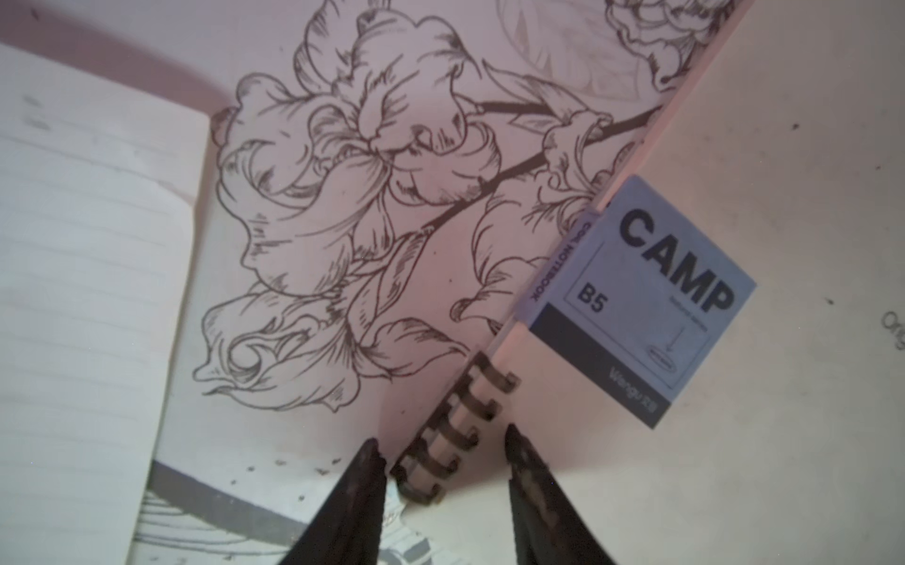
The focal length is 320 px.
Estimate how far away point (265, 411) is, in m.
0.098
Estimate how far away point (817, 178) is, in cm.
10.3
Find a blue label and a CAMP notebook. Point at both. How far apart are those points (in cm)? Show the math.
Blue label: pixel (652, 293), depth ≈ 10.1 cm
CAMP notebook: pixel (783, 171), depth ≈ 10.3 cm
Difference across the image ≈ 5.7 cm
Depth difference = 10.3 − 10.1 = 0.2 cm
Total distance = √(difference across the image² + depth difference²) = √(5.7² + 0.2²) = 5.7 cm
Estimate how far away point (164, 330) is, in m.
0.093
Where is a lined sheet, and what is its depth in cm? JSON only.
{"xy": [88, 293], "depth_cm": 8.9}
